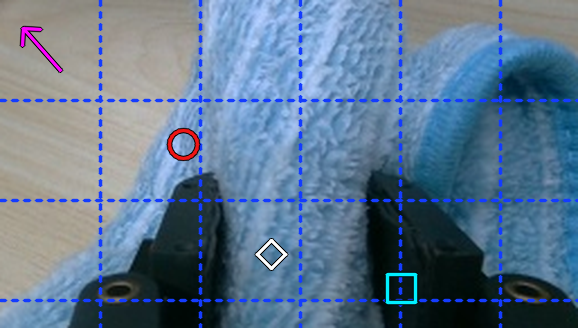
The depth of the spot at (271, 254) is 7.7 centimeters.
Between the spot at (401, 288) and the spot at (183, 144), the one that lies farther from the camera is the spot at (183, 144).
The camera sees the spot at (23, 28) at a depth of 18.5 centimeters.
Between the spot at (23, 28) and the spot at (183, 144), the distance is 11.0 centimeters.
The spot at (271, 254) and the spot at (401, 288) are 2.0 centimeters apart.
